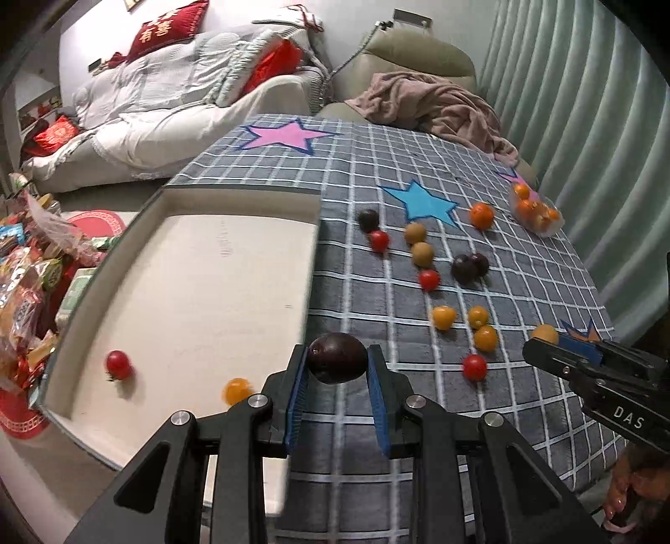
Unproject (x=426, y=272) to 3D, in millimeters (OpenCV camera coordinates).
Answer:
(85, -13, 239)

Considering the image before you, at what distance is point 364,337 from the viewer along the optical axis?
0.203 meters

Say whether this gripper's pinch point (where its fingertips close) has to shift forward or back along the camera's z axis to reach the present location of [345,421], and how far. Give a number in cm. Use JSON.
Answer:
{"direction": "forward", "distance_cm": 3.0}

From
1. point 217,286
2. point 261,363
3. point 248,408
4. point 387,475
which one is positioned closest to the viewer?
point 248,408

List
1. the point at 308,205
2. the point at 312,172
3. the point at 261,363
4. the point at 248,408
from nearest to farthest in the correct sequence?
the point at 248,408
the point at 261,363
the point at 308,205
the point at 312,172

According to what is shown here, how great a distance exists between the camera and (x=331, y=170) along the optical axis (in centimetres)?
37.5

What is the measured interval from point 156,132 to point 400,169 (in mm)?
1206

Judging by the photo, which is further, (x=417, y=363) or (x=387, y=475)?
(x=417, y=363)

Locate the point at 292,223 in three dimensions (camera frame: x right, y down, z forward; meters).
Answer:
(-0.050, -0.070, 0.279)

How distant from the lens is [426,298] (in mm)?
237

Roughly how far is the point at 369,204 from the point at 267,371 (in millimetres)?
239

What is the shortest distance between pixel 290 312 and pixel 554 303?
0.336m

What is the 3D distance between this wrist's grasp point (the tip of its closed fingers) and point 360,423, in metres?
0.069

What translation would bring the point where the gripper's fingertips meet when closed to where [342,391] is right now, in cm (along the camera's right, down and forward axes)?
(0.4, 4.1, 4.3)

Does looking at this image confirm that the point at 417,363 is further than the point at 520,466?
Yes

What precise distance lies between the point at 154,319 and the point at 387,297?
0.211 m

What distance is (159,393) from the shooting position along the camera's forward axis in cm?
14.6

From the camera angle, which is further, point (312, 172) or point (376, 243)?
point (312, 172)

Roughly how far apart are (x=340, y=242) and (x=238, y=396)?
184mm

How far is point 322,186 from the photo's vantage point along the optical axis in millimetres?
341

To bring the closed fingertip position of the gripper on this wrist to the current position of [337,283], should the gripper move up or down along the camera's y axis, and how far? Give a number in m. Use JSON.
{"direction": "up", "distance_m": 0.037}

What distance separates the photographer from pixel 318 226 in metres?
0.277

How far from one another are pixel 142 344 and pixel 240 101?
1.055 meters

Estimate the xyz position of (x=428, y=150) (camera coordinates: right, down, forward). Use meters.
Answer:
(0.212, -0.319, 0.518)

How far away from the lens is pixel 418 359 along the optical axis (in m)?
0.196

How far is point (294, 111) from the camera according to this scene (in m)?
0.814

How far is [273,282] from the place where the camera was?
0.225 m
